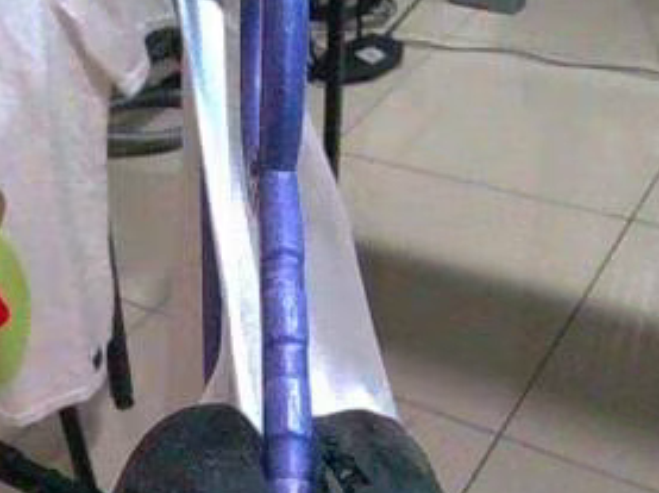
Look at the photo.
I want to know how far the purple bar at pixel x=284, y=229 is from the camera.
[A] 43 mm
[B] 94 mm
[B] 94 mm
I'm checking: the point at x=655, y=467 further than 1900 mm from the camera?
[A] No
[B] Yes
[A] No
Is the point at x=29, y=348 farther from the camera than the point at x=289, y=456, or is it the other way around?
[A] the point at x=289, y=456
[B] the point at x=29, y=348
[B] the point at x=29, y=348
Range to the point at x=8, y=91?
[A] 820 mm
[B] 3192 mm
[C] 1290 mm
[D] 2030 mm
[A] 820 mm
